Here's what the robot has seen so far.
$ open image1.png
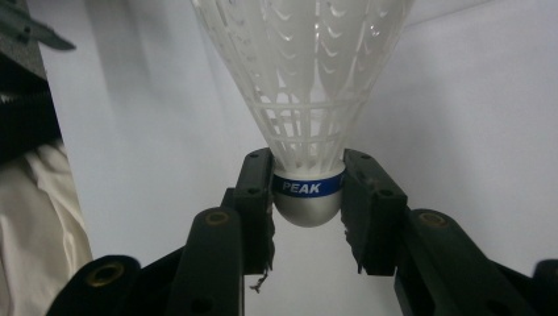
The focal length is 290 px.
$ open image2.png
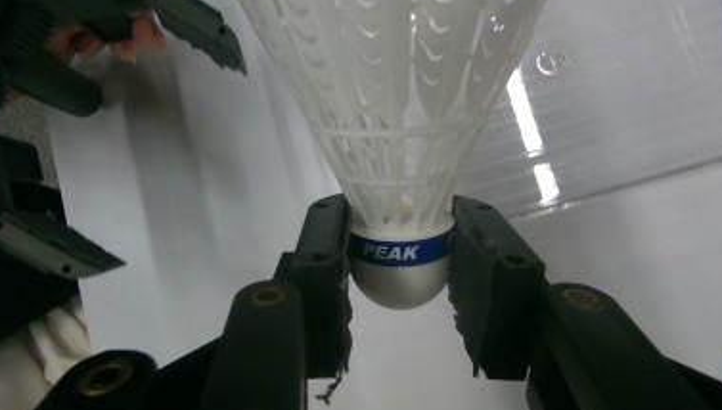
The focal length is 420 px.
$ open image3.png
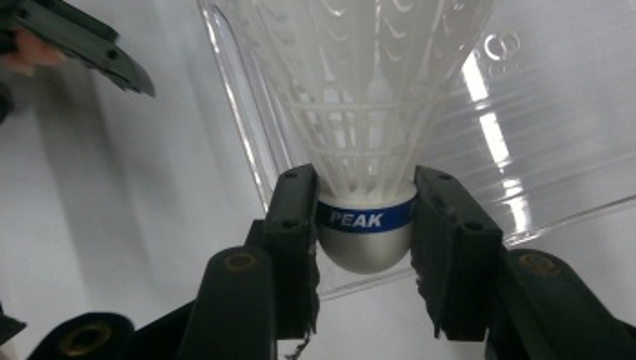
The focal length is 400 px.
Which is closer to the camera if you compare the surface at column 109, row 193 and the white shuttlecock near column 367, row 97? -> the white shuttlecock near column 367, row 97
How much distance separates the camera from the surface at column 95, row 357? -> 5.4 cm
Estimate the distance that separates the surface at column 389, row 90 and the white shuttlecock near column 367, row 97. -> 0.4 cm
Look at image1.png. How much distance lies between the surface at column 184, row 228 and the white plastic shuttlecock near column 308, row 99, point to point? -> 20.1 cm
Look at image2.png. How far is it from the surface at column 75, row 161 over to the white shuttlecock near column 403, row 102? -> 27.1 cm
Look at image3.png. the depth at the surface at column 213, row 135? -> 21.8 cm
